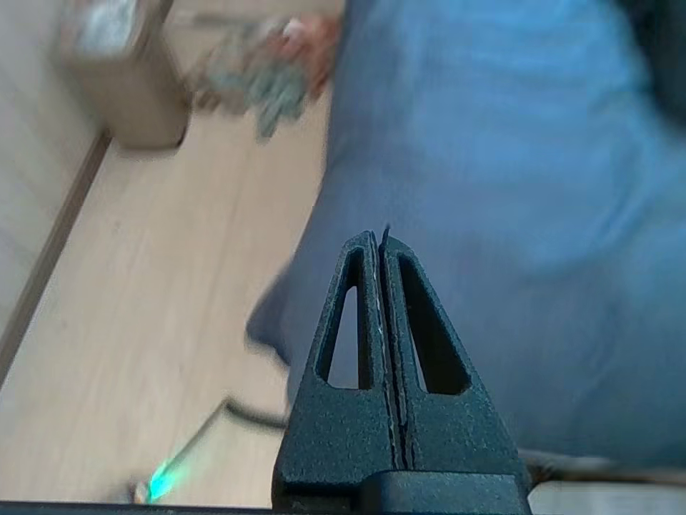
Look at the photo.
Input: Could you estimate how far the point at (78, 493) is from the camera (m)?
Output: It's 0.914 m away.
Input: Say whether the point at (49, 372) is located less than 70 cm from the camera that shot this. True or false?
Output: false
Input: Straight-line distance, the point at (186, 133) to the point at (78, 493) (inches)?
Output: About 36.9 in apart.
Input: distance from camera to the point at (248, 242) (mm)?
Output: The depth is 1154 mm.
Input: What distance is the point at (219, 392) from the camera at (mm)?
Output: It's 992 mm away.
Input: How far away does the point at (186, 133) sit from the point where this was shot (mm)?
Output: Around 1326 mm.
